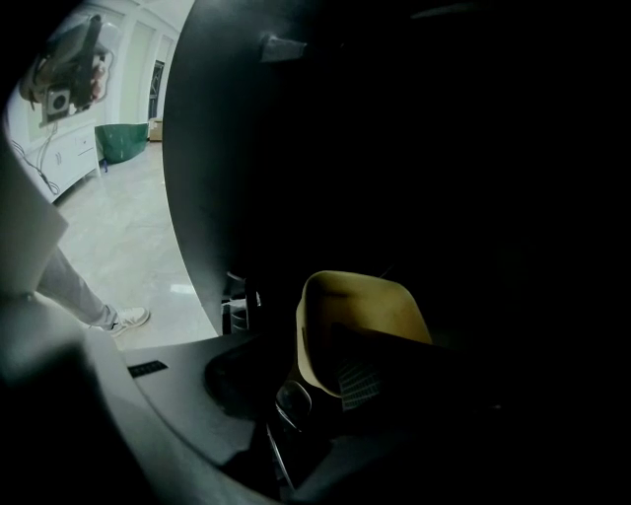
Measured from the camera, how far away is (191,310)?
59.3 cm

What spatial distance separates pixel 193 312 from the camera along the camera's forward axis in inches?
23.36

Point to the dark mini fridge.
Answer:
(246, 148)
